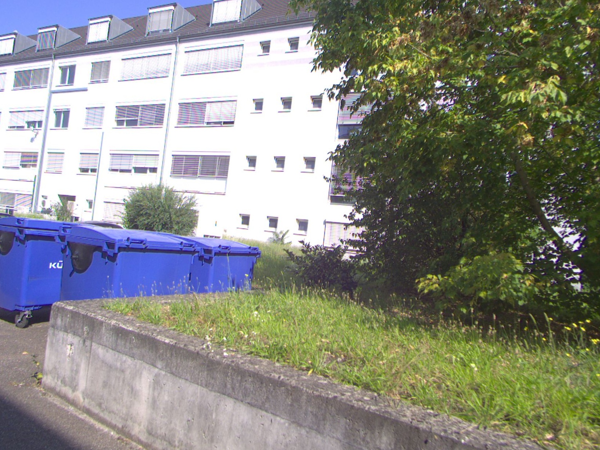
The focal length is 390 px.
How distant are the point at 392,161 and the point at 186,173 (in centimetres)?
2137

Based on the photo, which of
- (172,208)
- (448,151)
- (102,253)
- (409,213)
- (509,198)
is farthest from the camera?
(172,208)

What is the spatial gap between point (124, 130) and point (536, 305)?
2571 cm

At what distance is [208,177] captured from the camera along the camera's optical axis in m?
22.0

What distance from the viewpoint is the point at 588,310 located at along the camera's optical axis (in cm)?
434

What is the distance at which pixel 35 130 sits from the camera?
28247 mm

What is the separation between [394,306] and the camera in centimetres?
540

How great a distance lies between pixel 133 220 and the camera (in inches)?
671

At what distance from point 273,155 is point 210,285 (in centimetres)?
1620

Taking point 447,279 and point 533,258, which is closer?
point 447,279

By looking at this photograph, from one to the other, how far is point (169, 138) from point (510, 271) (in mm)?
22561

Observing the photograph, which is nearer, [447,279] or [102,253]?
[102,253]

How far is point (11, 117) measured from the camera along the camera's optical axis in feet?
97.0

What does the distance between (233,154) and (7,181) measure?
20428 mm

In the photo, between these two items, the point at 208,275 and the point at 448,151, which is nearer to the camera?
the point at 448,151

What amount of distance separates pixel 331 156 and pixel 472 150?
2440 millimetres

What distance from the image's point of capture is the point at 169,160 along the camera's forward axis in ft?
75.9

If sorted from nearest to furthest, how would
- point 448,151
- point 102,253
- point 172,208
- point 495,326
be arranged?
point 102,253, point 448,151, point 495,326, point 172,208

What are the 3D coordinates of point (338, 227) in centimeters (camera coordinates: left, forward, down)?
(-183, 1869, 15)

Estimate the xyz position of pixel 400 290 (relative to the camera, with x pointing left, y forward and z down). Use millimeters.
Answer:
(-2139, 8306, 1348)

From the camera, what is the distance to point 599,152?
3709mm

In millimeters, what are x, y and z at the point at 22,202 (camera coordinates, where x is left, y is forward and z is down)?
(20834, 28166, -1606)

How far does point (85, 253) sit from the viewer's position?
3.70 m
